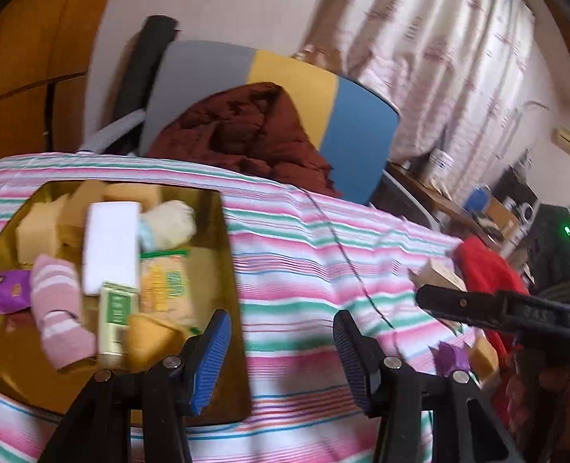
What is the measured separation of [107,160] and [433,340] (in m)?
0.67

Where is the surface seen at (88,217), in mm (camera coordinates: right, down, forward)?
(-199, -19, 190)

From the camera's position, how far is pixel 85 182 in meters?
0.23

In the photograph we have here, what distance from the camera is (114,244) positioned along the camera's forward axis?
194 mm

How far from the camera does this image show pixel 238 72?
0.81 meters

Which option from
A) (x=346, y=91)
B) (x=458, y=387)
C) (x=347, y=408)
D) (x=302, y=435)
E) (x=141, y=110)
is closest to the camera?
(x=458, y=387)

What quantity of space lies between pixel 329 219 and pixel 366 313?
0.22 meters

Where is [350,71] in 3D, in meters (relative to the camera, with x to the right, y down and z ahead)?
(0.320, -0.785, 0.976)

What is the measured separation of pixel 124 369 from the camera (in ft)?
0.41

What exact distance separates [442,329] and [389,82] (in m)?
1.23

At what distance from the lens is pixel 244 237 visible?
0.33 meters

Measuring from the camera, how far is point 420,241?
1.887 feet

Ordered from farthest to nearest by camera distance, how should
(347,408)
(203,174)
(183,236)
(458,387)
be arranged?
(203,174), (183,236), (347,408), (458,387)

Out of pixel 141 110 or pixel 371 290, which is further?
pixel 141 110

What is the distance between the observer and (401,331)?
0.901 ft

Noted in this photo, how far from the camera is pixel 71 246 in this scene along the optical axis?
0.666 feet

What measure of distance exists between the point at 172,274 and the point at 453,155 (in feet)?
5.46

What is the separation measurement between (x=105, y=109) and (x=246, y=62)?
81.2 centimetres

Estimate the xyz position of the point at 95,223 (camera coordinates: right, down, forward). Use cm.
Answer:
(-18.9, -1.2, 19.1)

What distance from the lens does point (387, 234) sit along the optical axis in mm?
500

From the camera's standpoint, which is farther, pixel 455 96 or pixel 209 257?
pixel 455 96

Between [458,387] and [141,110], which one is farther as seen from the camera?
[141,110]

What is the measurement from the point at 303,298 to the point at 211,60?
96.5 cm
